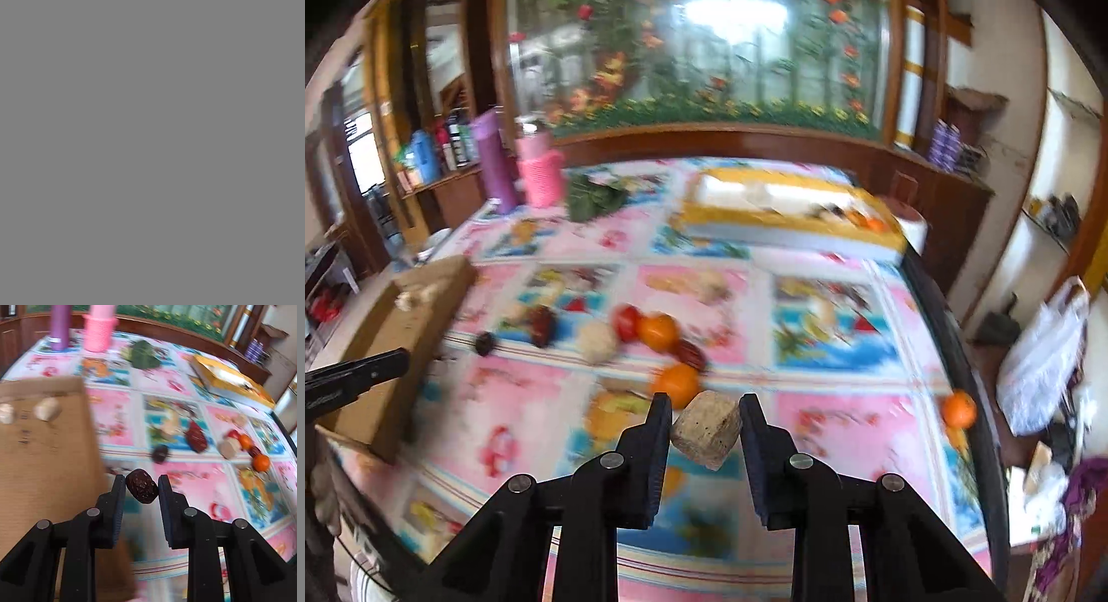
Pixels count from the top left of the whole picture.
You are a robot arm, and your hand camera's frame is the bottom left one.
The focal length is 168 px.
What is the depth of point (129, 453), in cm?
22.7
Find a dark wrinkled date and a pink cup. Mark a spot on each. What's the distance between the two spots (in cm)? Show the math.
Dark wrinkled date: pixel (142, 489), depth ≈ 12.1 cm
Pink cup: pixel (98, 329), depth ≈ 36.7 cm
Offset across the image ≈ 33.8 cm
Depth offset = 36.7 - 12.1 = 24.6 cm
Distance = sqrt(offset across the image^2 + depth offset^2) = sqrt(33.8^2 + 24.6^2) = 41.8 cm
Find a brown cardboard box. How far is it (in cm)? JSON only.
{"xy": [14, 459], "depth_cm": 16.6}
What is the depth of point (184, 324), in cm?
116.5
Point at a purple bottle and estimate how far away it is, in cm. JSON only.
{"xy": [61, 312], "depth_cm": 31.7}
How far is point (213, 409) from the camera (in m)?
0.36
